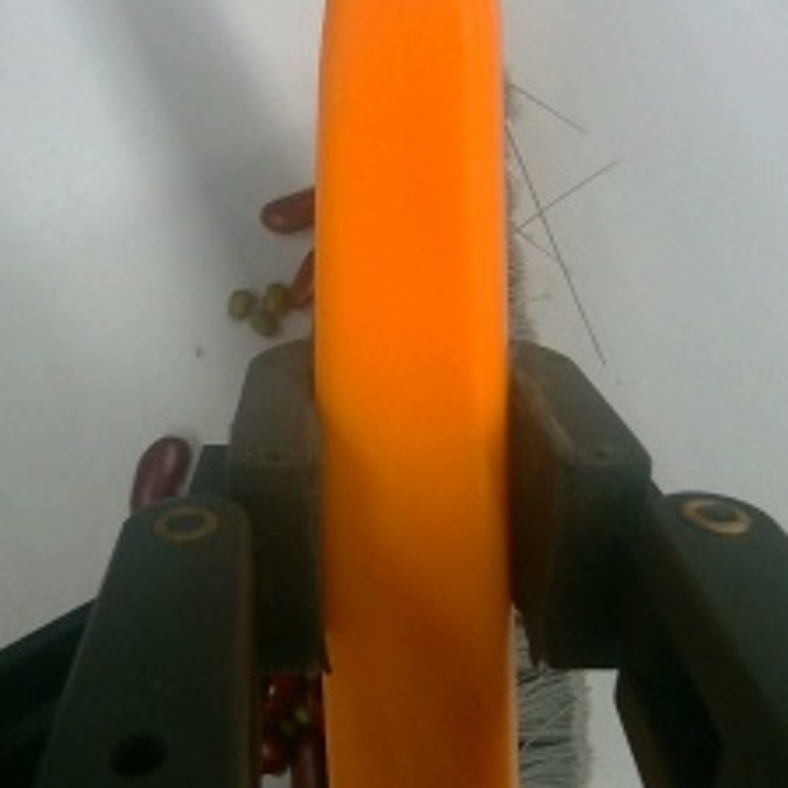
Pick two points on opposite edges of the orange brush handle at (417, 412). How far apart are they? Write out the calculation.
Actual span: about 1.8 cm
Edges: (324, 415), (502, 411)
Span in pixels = sqrt((502 - 324)^2 + (415 - 411)^2) = 178 px
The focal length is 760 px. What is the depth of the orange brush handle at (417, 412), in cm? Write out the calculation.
Depth = focal length * actual span / span in pixels = 760 * 1.8 / 178 = 7.7 cm
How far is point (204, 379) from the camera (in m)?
0.137
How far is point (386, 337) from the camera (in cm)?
7.4
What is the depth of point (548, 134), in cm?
15.5
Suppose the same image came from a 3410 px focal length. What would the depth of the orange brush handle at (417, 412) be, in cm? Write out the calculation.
Depth = focal length * actual span / span in pixels = 3410 * 1.8 / 178 = 34.5 cm
